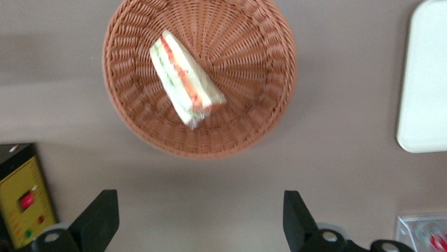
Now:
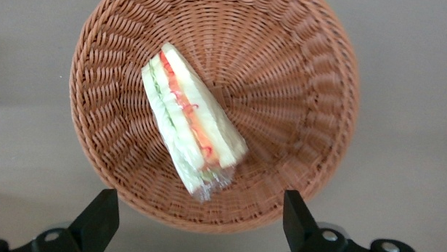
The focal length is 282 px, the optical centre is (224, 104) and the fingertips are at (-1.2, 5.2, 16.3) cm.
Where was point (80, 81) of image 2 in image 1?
[109, 60]
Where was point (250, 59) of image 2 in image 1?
[224, 38]
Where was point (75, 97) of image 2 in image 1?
[106, 71]
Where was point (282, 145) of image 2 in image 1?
[251, 98]
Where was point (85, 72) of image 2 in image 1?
[112, 54]
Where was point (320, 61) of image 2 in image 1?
[271, 37]
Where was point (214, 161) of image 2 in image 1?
[199, 104]
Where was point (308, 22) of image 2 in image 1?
[260, 11]
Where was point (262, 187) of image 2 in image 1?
[238, 127]
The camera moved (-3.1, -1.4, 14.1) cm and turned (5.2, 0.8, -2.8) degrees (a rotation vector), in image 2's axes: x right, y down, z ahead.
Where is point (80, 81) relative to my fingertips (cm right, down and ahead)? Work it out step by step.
In image 1: (109, 60)
Lens distortion: small
Without the rotation = (109, 60) rotated by (-5.2, -0.8, 2.8) degrees = (107, 80)
Disparity in x = 107 - 80 = 27 px
Pixels from centre = 107 - 224 = -117 px
Depth = (focal length * move right - pixels from centre * move ahead) / disparity = (282 * (-3.1) - (-117) * 14.1) / 27 = (-874.2 - (-1649.7)) / 27 = 775.5 / 27 = 28.7 cm
Right of the camera = (x - centre x) * depth / focal length = (80 - 224) * 28.7 / 282 = -14.7 cm
Down from the camera = (y - centre y) * depth / focal length = (81 - 104) * 28.7 / 282 = -2.3 cm
Offset = (right, down, depth) - fingertips = (-14.7, -2.3, 28.7) - (-1.2, 5.2, 16.3) = (-13.5, -7.5, 12.4) cm
Between the fingers? no
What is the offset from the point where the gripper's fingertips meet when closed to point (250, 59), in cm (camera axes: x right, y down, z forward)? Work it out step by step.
In image 1: (224, 38)
Lens distortion: small
Without the rotation = (224, 38) rotated by (-5.2, -0.8, 2.8) degrees = (223, 64)
Disparity in x = 223 - 250 = -27 px
Pixels from centre = 223 - 224 = -1 px
Depth = (focal length * move right - pixels from centre * move ahead) / disparity = (282 * (-3.1) - (-1) * 14.1) / (-27) = (-874.2 - (-14.1)) / (-27) = -860.1 / (-27) = 31.9 cm
Right of the camera = (x - centre x) * depth / focal length = (250 - 224) * 31.9 / 282 = 2.9 cm
Down from the camera = (y - centre y) * depth / focal length = (59 - 104) * 31.9 / 282 = -5.1 cm
Offset = (right, down, depth) - fingertips = (2.9, -5.1, 31.9) - (-1.2, 5.2, 16.3) = (4.1, -10.3, 15.6) cm
Between the fingers? no
